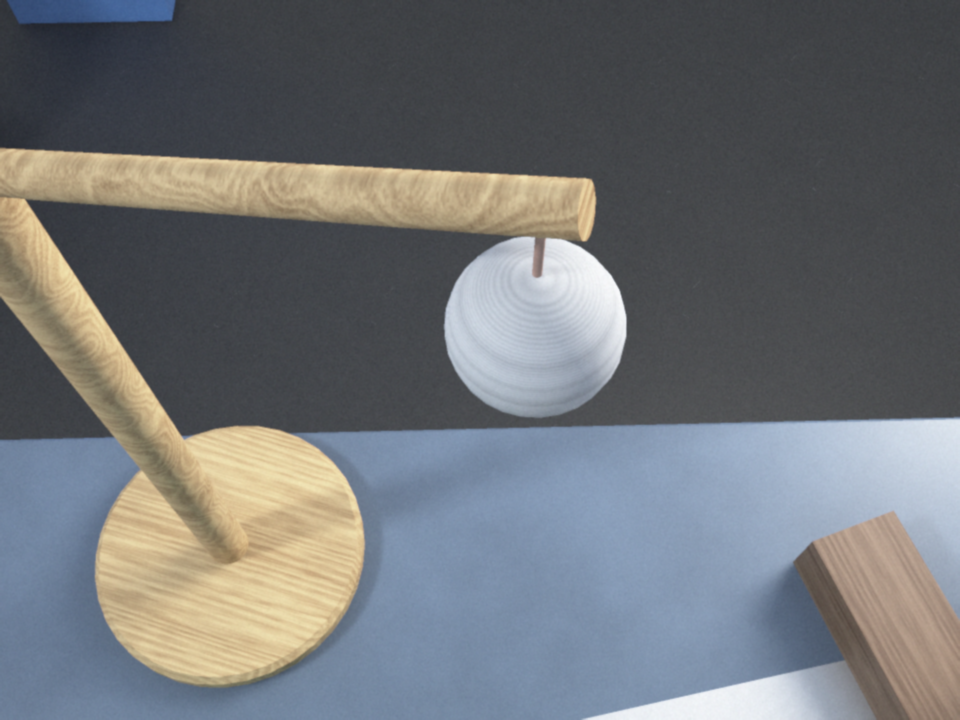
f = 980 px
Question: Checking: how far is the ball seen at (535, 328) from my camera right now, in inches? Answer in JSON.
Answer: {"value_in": 7.7}

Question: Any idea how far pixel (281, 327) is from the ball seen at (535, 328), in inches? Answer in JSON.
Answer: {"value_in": 52.5}

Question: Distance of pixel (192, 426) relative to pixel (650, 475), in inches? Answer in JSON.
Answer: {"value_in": 40.5}

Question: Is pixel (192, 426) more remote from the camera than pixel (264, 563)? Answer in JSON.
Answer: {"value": true}

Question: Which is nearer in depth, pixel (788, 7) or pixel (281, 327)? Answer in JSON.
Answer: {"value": "pixel (281, 327)"}

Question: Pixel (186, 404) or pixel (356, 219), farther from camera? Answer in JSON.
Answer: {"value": "pixel (186, 404)"}

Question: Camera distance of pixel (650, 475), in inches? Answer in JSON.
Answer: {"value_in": 20.3}

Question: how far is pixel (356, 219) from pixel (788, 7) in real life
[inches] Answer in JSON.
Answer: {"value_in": 72.6}

